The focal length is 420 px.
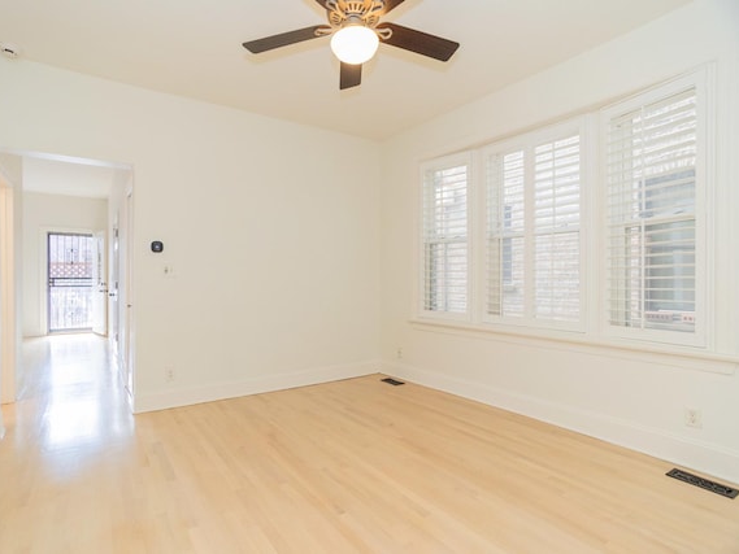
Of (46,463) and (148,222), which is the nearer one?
(46,463)

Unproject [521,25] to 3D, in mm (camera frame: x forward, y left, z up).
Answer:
(2757, -988, 1641)

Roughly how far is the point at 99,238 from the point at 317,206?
640cm

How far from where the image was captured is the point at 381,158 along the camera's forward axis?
204 inches

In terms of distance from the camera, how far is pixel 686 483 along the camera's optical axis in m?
2.42

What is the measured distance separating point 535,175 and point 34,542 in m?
3.89

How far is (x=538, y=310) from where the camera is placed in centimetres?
352

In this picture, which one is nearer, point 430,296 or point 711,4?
point 711,4

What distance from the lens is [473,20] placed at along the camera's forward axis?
8.82ft

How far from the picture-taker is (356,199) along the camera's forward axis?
5.01m

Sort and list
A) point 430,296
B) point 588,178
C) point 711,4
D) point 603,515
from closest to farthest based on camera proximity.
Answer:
point 603,515 → point 711,4 → point 588,178 → point 430,296

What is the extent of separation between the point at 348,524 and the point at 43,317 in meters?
9.02

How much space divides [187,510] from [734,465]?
301 centimetres

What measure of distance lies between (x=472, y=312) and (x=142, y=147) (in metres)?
3.33

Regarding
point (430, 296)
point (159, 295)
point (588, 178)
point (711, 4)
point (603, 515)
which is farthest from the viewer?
point (430, 296)

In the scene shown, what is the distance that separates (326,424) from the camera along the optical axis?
3334mm

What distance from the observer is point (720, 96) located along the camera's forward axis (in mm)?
2478

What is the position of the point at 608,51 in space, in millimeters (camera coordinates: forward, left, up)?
(2962, -1663, 1574)

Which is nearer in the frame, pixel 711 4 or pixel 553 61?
pixel 711 4

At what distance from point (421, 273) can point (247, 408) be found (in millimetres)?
2250

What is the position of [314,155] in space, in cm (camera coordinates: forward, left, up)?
(465, 61, 135)

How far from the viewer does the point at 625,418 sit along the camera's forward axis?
2.92 metres

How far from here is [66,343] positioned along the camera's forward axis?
24.2 ft
